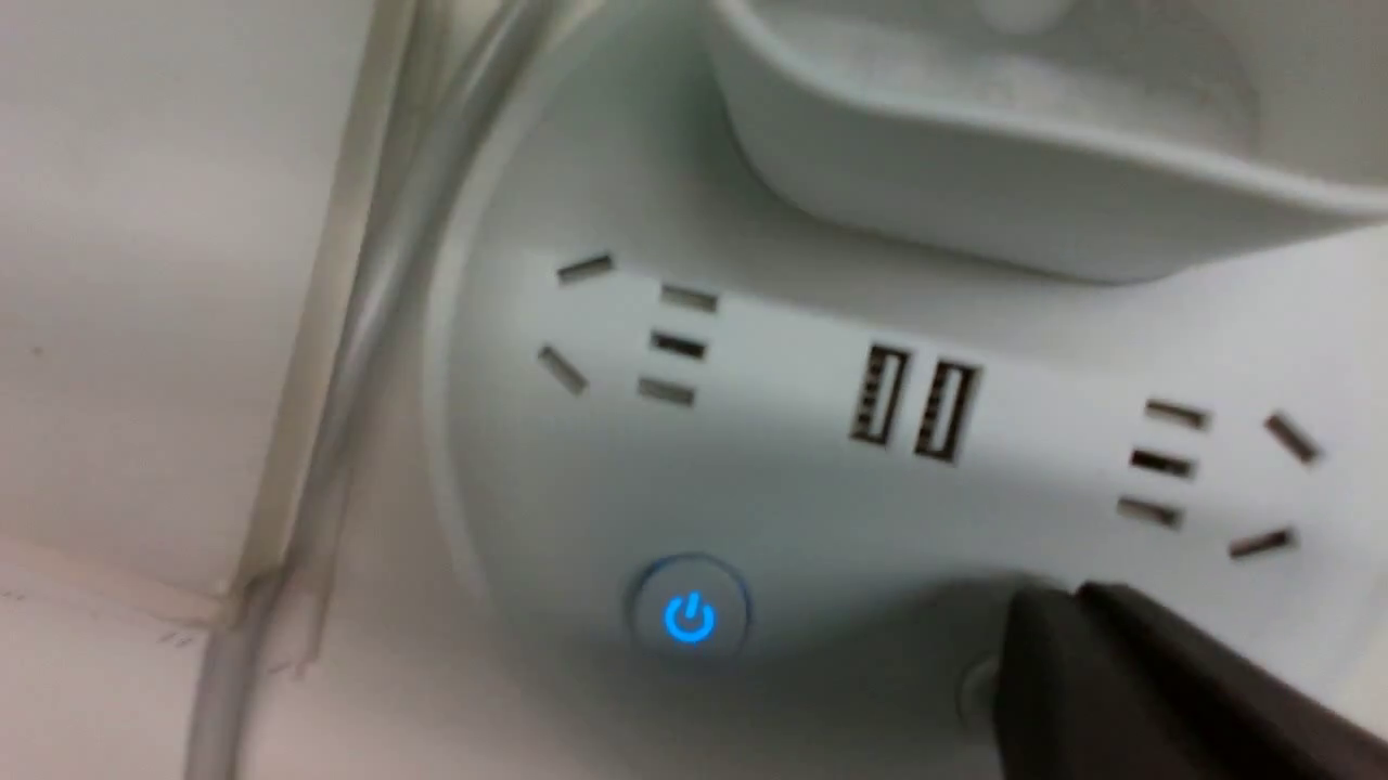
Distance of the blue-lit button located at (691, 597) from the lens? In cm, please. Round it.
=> 13 cm.
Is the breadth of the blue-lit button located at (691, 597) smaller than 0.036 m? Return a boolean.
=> True
